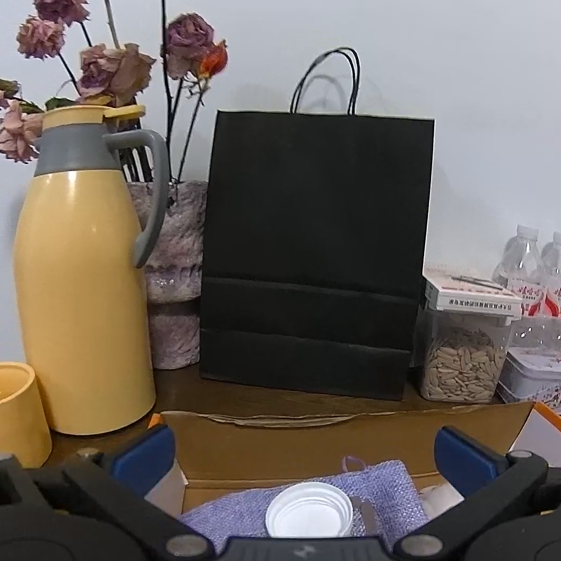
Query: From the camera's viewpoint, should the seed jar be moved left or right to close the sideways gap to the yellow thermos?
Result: Left.
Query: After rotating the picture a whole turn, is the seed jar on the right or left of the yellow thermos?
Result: Right.
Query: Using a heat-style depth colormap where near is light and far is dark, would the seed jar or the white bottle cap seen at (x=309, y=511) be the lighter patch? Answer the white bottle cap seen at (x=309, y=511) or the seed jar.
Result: The white bottle cap.
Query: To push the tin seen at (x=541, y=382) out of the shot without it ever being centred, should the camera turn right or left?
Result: Left.
